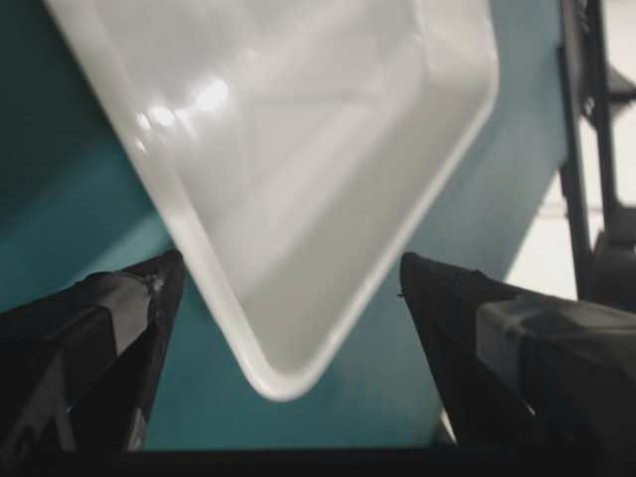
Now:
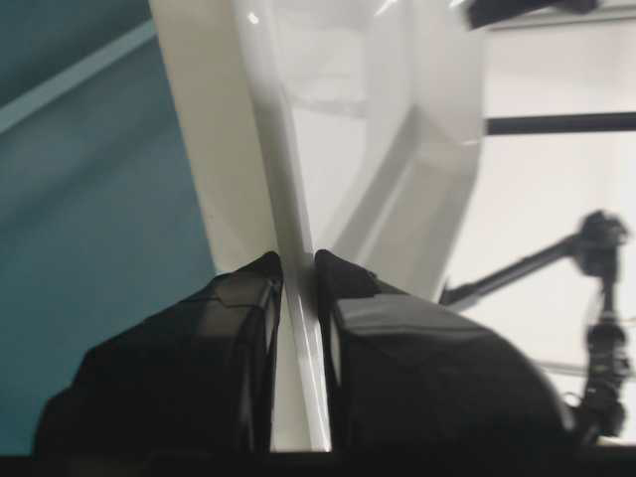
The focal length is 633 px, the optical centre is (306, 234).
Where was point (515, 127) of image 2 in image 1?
out of view
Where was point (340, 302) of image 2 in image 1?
on the gripper
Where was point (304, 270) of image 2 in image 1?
moved
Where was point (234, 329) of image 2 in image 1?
on the gripper
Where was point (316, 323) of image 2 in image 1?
moved
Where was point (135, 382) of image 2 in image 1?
on the gripper
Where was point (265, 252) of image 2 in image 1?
moved
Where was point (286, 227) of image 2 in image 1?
moved
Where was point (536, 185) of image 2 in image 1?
out of view
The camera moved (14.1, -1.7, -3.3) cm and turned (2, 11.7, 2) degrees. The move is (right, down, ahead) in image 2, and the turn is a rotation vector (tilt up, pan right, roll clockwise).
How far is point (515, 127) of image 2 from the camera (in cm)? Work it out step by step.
In image 1: out of view, so can't triangulate
Depth: about 87.7 cm
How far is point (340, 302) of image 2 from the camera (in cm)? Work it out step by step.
In image 1: it moves with the camera, so can't triangulate
Depth: about 11.8 cm
